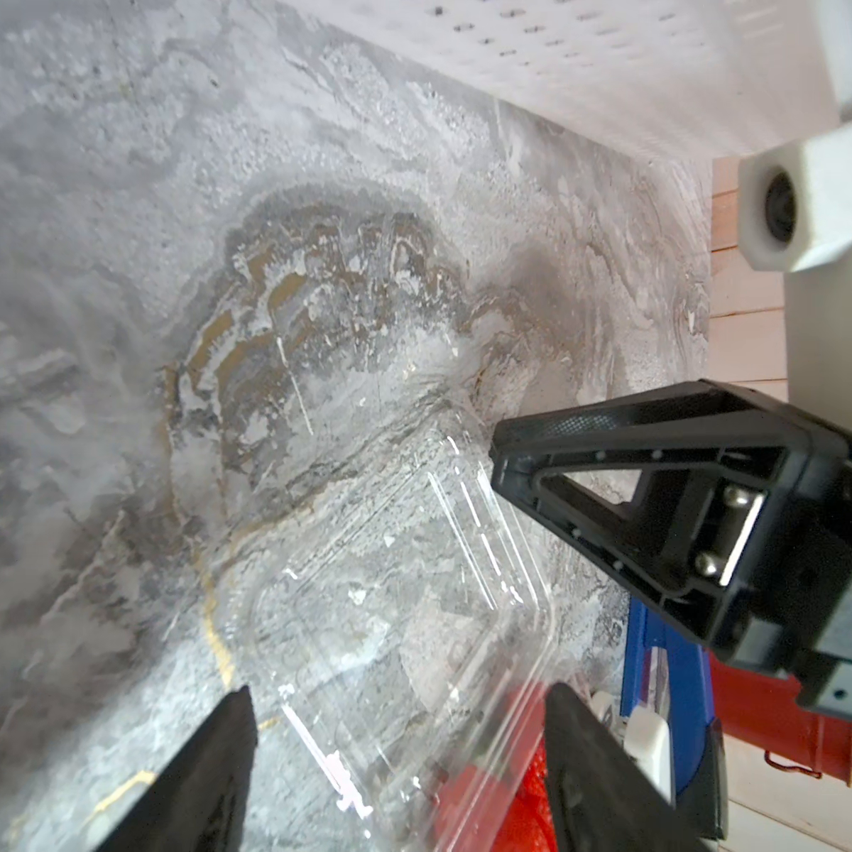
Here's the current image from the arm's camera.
Tell me whether the jaws would still fall short of the container @ (398, 634) once pushed 92 millimetres along their axis.
Nope.
Is the robot's tool lined up with the container @ (398, 634), allowing 20 millimetres of error?
Nope.
